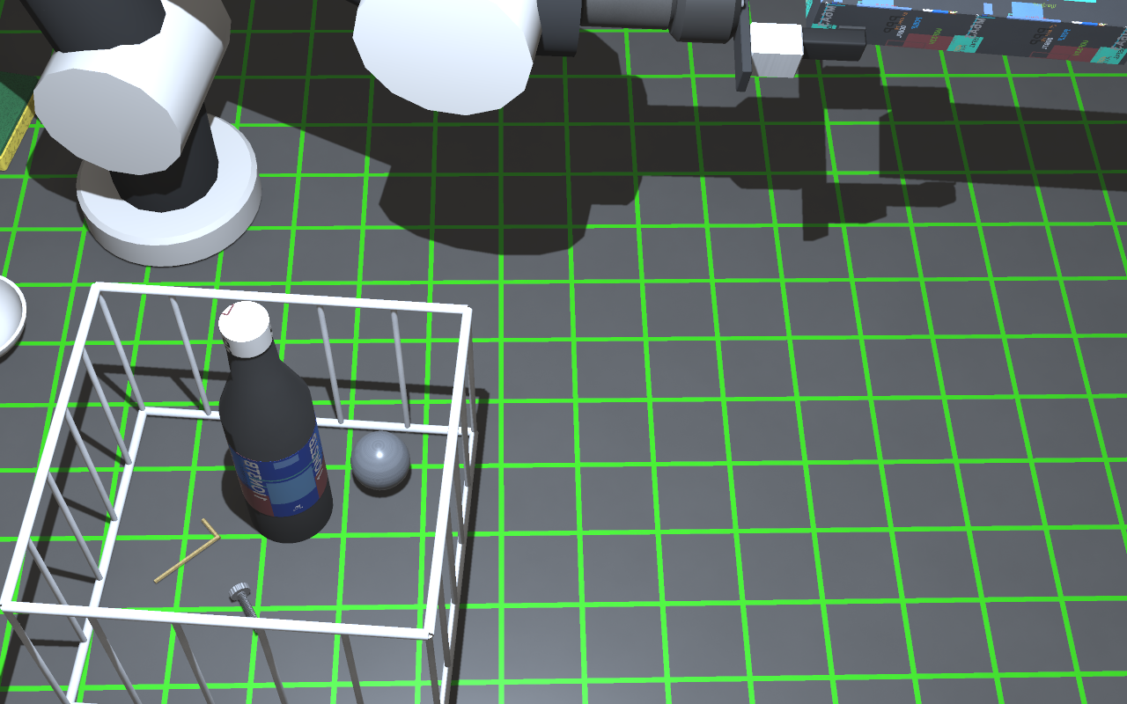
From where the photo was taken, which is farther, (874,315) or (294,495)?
(874,315)

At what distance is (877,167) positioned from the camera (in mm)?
1326

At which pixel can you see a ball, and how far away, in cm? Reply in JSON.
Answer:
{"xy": [380, 460], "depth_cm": 111.0}

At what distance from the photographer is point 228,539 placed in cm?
111.7

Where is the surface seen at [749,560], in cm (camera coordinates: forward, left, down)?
(111.6, -13.2, 14.8)

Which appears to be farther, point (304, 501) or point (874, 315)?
point (874, 315)

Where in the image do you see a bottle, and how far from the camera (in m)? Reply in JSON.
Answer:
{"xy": [271, 431], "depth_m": 0.997}

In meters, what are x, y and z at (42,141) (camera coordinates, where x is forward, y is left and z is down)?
(1.324, 0.439, -0.178)

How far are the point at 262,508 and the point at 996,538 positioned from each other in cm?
52.1

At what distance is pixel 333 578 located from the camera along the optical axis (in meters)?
1.101

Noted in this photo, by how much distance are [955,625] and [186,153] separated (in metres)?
0.666

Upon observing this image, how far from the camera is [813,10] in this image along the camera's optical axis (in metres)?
0.980

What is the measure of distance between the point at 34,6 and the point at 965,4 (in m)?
0.618

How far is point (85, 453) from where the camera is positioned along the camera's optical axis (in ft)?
3.404

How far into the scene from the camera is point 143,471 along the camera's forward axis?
3.762ft

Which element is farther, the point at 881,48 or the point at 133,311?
the point at 881,48

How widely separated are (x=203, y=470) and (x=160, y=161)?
0.229 m

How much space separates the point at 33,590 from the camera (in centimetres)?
109.1

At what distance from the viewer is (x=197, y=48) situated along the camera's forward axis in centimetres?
114.3
